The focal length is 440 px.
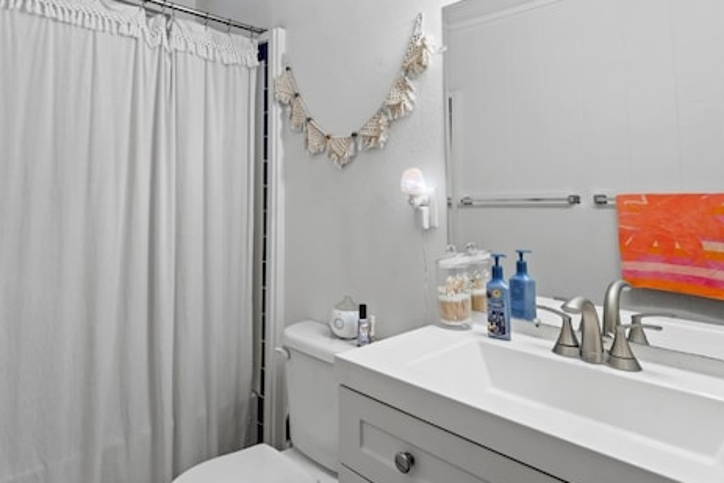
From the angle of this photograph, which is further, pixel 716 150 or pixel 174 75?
pixel 174 75

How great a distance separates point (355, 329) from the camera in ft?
5.01

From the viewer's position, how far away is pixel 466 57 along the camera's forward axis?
1308mm

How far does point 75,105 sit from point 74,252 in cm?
52

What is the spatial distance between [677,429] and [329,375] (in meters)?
0.89

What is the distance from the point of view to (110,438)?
5.00ft

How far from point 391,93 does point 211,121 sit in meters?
0.80

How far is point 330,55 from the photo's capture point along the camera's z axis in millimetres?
1656

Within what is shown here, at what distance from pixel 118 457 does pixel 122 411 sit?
0.52ft

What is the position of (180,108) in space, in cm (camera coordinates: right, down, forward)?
(-74, -54, 166)

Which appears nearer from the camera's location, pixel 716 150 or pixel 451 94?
pixel 716 150

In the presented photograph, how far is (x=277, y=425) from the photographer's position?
193 centimetres

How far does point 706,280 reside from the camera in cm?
100

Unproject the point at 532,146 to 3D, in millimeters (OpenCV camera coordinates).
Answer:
(447, -259, 1220)

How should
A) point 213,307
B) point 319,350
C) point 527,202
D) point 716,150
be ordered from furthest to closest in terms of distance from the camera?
1. point 213,307
2. point 319,350
3. point 527,202
4. point 716,150

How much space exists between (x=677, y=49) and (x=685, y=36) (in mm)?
26

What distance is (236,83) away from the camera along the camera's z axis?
1861 millimetres

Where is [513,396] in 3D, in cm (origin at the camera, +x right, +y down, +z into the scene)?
(34, 35, 108)

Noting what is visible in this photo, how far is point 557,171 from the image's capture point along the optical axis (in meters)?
1.18

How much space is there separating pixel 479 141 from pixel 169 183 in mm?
1145

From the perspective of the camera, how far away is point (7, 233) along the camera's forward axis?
4.20 ft

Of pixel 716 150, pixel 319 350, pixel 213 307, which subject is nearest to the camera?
pixel 716 150

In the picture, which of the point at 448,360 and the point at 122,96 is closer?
the point at 448,360
